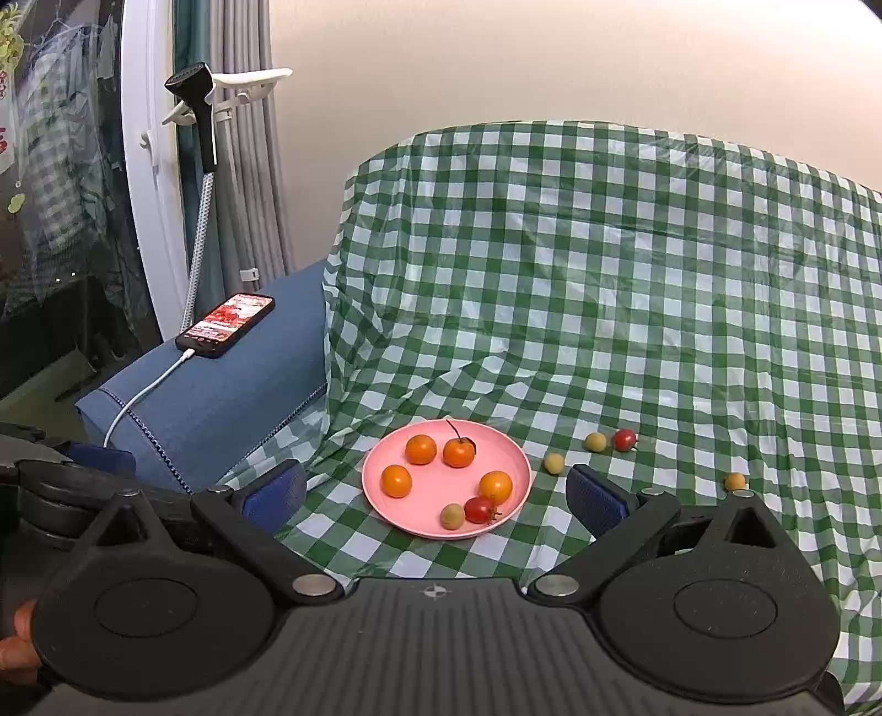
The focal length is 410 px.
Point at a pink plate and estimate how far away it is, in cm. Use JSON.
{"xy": [439, 486], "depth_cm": 47.8}
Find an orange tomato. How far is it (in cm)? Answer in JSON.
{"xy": [396, 483], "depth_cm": 45.1}
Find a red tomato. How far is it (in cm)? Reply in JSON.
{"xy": [479, 508], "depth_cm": 41.9}
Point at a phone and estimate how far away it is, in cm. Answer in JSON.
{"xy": [213, 336], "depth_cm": 47.0}
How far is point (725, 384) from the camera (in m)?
0.553
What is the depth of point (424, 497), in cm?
46.2
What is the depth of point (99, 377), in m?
1.577
